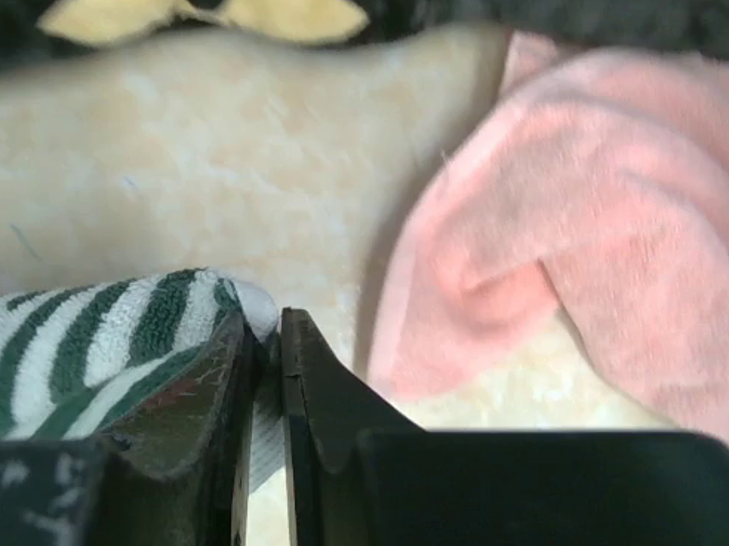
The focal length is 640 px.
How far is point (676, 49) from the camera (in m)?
0.36
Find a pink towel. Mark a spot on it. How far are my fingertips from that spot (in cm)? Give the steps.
Where the fingertips would meet: at (272, 319), depth ≈ 14.9 cm
Pink towel: at (623, 243), depth ≈ 31.9 cm
Ahead = object depth − fingertip depth = 31.9 − 14.9 = 17.0 cm
Right of the fingertips ≈ 17.1 cm
Down from the fingertips ≈ -1.4 cm
Straight-line distance = √(ahead² + right² + down²) = √(17.0² + 17.1² + (-1.4)²) = 24.2 cm
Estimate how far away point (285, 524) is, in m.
0.34
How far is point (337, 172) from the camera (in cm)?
37.3
